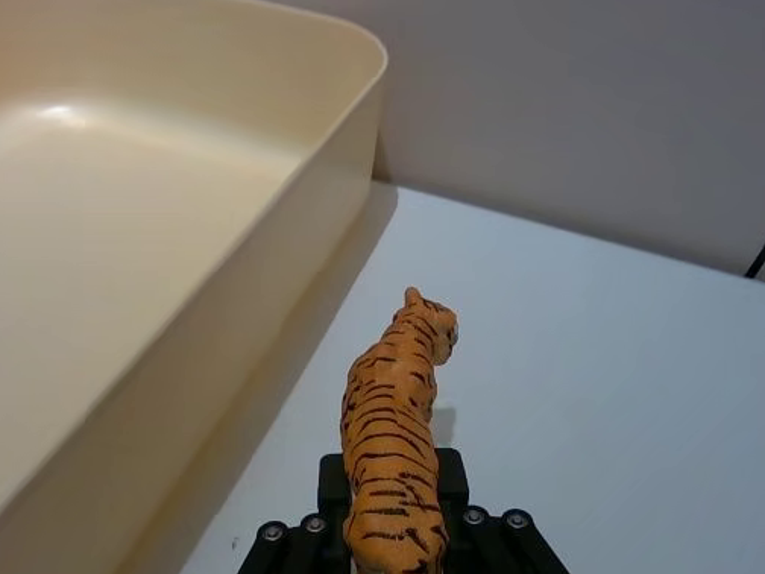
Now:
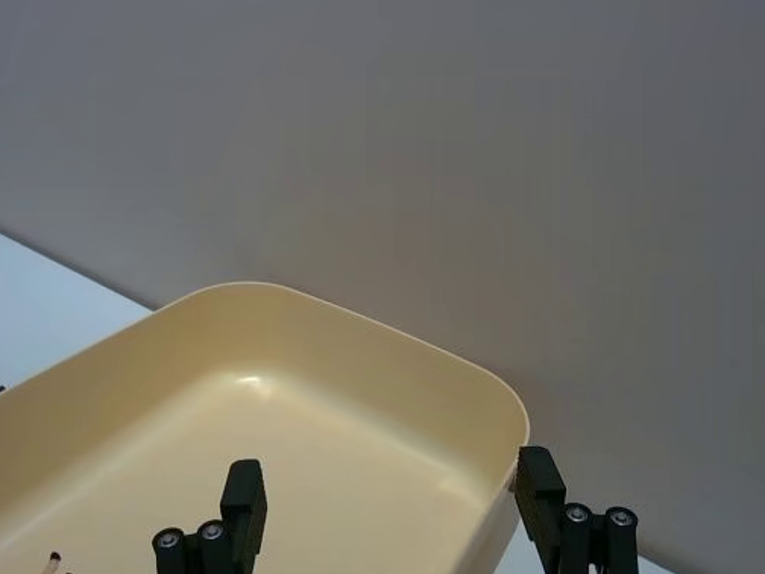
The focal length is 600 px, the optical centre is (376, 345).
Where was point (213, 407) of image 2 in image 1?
[15, 145]
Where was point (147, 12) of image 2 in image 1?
out of view
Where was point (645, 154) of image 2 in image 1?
out of view
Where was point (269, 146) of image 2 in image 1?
out of view
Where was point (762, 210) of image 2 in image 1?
out of view
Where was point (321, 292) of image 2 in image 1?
out of view
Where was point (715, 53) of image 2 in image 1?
out of view
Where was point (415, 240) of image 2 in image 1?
out of view
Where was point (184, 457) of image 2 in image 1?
out of view
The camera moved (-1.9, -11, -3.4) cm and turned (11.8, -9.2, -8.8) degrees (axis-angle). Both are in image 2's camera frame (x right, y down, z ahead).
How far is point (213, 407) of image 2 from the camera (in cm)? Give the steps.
Match in image 1: (15, 145)
Lens distortion: small
Without the rotation = (15, 145) rotated by (-11.8, 9.2, 8.8) degrees = (170, 245)
Shift in y = 245 - 407 = -162 px
Pixels from centre = 245 - 345 = -100 px
Depth = (focal length · move down - pixels from centre · move ahead) / shift = (600 · (-11) - (-100) · (-3.4)) / (-162) = (-6600 - 340) / (-162) = -6940 / (-162) = 42.8 cm
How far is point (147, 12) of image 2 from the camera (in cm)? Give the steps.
Match in image 1: out of view, so can't triangulate
Depth ≈ 36.3 cm
